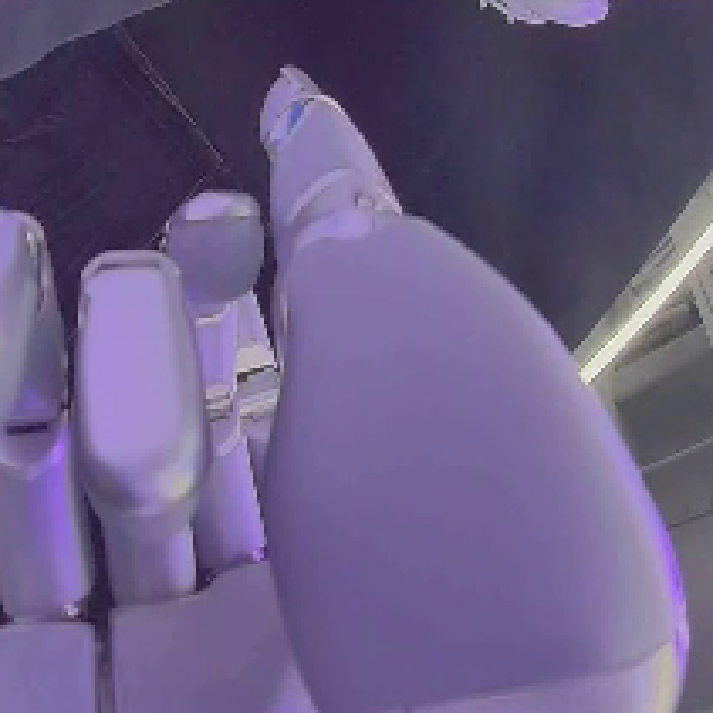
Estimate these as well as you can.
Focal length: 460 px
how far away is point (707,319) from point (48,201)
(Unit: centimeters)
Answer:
303 centimeters
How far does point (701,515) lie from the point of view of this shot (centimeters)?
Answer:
219 centimeters
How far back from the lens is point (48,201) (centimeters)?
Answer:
62 centimeters
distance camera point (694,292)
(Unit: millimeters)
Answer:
2384 millimeters
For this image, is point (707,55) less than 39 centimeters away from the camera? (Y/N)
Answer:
N
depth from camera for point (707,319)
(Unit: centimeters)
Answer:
222 centimeters
